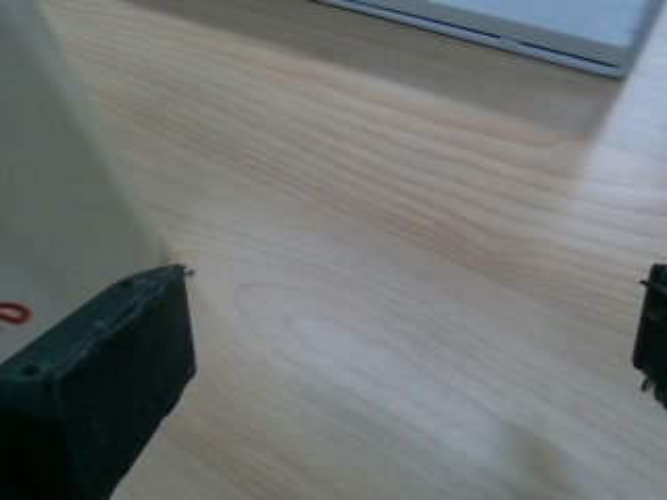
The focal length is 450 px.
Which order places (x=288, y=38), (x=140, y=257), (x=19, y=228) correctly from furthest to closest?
(x=288, y=38) → (x=140, y=257) → (x=19, y=228)

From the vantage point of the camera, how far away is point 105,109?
0.231m

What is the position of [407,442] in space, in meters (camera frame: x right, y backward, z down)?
(0.020, -0.122, 0.053)

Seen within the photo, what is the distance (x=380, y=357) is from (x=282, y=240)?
0.058 metres

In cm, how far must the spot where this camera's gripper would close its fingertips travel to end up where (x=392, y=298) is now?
3.9

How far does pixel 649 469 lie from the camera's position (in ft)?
0.359

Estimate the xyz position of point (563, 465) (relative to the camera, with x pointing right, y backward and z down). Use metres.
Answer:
(0.060, -0.113, 0.057)

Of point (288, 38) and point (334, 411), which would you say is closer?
point (334, 411)

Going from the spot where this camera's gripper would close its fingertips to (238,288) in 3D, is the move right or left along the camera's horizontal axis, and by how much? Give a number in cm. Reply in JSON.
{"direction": "left", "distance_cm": 5.1}

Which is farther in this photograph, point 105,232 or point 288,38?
point 288,38

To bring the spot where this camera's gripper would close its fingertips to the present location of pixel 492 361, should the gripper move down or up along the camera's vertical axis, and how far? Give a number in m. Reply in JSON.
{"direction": "down", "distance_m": 0.027}

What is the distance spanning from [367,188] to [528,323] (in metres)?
0.079

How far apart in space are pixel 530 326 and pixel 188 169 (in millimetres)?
149

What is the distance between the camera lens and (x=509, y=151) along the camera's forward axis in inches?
7.17

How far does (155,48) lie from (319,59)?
95 mm

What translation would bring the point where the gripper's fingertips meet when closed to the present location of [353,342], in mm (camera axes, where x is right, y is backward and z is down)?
(-13, -31, 23)

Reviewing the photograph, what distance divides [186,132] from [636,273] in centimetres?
19.2

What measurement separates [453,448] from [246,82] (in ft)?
0.632

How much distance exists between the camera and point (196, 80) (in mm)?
237

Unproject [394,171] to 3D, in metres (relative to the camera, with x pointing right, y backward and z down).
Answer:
(0.025, -0.183, -0.032)

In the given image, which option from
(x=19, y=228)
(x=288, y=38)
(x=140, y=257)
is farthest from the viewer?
(x=288, y=38)

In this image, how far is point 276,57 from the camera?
0.794ft

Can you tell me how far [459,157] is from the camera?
0.602 feet

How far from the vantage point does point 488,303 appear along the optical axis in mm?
143

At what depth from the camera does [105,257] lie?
0.133m

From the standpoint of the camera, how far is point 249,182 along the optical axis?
0.621ft

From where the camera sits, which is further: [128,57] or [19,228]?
[128,57]
